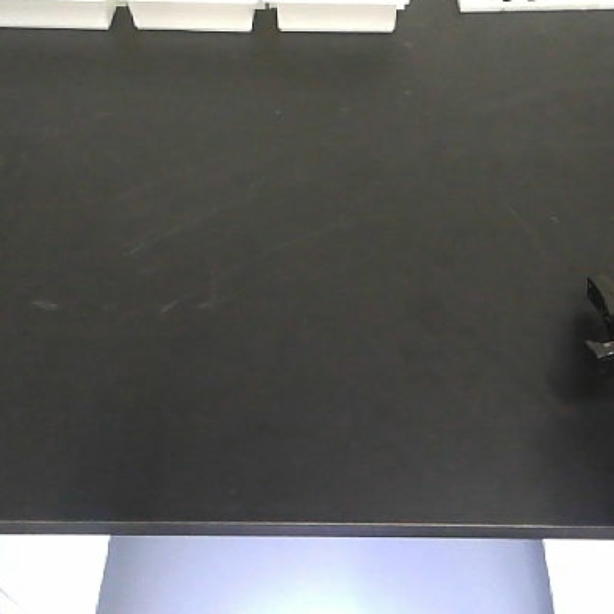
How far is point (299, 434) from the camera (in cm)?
55.6
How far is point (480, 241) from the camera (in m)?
0.666
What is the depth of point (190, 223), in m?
0.682
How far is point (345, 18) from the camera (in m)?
0.843
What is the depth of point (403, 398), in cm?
57.2
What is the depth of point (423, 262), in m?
0.659
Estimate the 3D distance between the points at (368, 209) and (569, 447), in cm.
27.0
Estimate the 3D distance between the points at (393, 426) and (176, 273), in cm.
22.4
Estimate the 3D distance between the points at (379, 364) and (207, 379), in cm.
13.1
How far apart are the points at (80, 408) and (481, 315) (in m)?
0.315
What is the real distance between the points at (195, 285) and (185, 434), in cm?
13.1
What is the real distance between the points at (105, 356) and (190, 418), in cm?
9.0
